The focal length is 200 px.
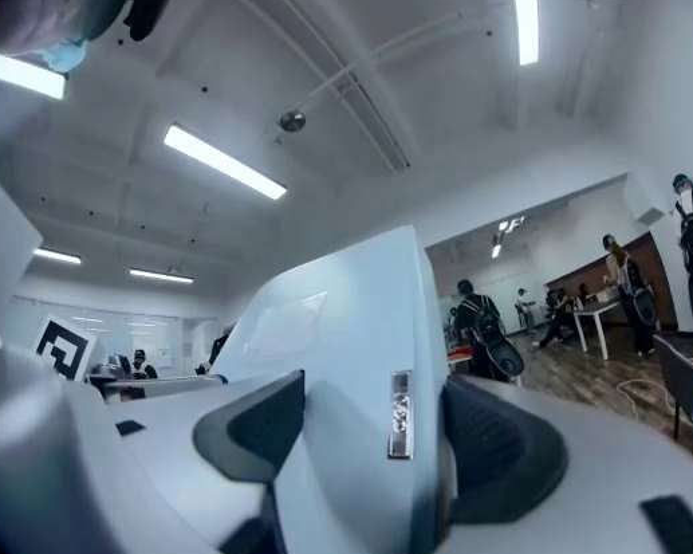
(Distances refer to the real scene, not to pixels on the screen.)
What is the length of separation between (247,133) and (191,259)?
11.998 ft

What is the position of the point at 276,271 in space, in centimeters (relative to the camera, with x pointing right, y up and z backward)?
(-138.7, 10.4, -395.4)

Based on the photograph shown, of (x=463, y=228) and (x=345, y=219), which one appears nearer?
(x=463, y=228)

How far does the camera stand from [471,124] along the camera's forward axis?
2041 millimetres

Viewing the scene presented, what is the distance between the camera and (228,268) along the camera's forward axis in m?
5.247

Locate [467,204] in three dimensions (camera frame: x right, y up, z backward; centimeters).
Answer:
(147.3, 90.6, -213.6)

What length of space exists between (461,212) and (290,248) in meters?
3.016

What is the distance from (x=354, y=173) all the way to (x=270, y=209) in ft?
5.554

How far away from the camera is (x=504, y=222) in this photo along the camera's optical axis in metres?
1.951

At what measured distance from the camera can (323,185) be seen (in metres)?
3.168

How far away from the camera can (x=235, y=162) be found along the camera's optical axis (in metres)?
1.587

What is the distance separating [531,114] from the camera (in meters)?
1.587

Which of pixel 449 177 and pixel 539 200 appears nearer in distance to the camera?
pixel 539 200

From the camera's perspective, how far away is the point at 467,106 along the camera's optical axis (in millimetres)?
1800

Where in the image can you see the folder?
(342,331)

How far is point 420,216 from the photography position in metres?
2.475

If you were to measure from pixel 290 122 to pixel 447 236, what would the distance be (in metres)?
2.023

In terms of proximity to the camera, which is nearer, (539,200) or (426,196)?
(539,200)
